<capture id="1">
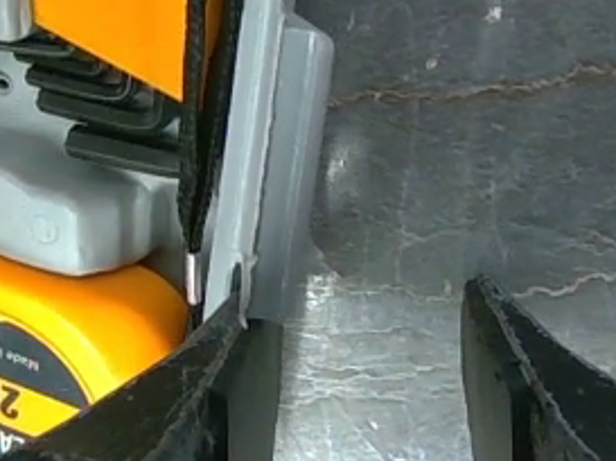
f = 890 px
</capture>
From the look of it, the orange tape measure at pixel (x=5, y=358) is 0.153 meters from the camera.
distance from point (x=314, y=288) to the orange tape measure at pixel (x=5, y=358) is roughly 0.054 meters
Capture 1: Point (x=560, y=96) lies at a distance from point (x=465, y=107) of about 0.015 meters.
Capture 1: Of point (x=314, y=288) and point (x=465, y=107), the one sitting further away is point (x=314, y=288).
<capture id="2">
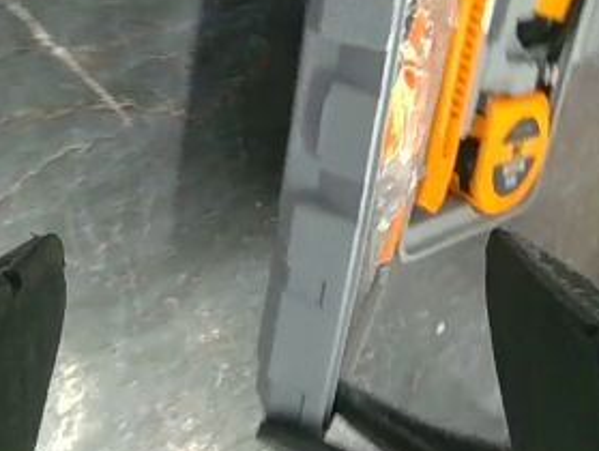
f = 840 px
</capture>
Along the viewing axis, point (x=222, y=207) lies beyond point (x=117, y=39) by 0.064 meters.
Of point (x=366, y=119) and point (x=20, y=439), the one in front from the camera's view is point (x=20, y=439).
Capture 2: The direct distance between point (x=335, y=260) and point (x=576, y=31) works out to 0.236 meters.
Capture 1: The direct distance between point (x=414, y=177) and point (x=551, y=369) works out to 0.055 meters.
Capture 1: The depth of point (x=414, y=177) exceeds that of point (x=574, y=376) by 0.049 meters.
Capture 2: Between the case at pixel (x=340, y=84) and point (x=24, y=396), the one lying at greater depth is the case at pixel (x=340, y=84).
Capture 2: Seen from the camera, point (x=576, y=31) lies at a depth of 0.391 meters.
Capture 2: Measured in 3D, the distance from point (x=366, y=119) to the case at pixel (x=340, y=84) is 0.010 meters.
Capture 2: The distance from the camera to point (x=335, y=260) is 0.216 meters.
